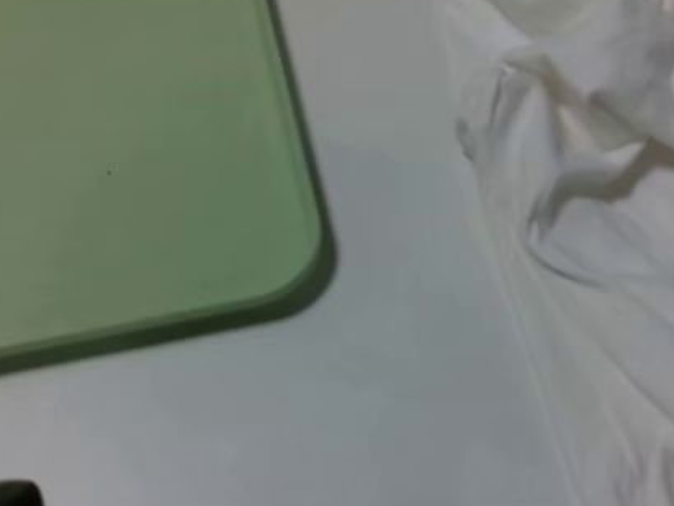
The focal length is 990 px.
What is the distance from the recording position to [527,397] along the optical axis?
1.221 feet

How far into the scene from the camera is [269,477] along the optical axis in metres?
0.36

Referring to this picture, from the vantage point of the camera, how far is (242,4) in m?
0.49

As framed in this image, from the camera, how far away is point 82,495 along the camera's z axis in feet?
1.18

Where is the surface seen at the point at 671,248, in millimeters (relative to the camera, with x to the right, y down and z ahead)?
(138, -2, 405)

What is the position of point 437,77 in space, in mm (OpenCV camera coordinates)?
(47, -81, 464)

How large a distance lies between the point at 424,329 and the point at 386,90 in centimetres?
12.7

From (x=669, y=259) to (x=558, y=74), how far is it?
91 mm

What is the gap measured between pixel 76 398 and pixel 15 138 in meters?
0.13

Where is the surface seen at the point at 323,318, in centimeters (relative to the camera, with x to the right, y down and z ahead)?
(-0.6, 2.6, 39.5)

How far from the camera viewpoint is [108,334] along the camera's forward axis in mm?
390

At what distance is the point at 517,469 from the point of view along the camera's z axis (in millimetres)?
356

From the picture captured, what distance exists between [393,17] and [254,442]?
0.745 ft

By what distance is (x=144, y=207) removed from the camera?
427 millimetres

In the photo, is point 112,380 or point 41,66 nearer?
point 112,380

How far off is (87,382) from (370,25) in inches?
8.58

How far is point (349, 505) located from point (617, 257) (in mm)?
150

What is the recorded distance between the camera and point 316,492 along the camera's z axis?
355 mm

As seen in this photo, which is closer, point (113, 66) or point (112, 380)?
point (112, 380)

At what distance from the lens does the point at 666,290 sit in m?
0.39
